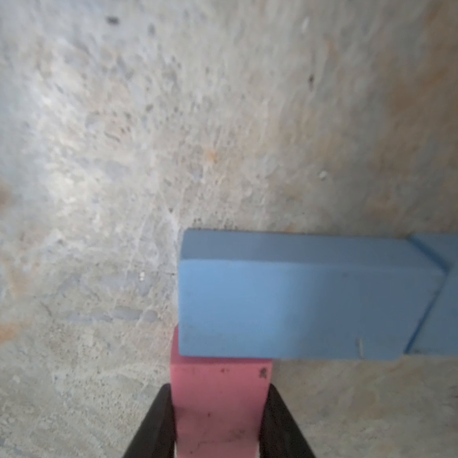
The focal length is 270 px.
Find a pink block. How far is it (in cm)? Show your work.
Position in the image: (219, 388)
Endpoints: (172, 396), (263, 408)
Apparent size = sqrt((263 - 172)^2 + (408 - 396)^2) = 92 px
Physical size ≈ 2.7 cm
Distance = focal length * physical size / apparent size = 270 * 2.7 / 92 = 7.9 cm
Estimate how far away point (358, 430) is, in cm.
11.7
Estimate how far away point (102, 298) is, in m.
0.08
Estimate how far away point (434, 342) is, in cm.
6.9
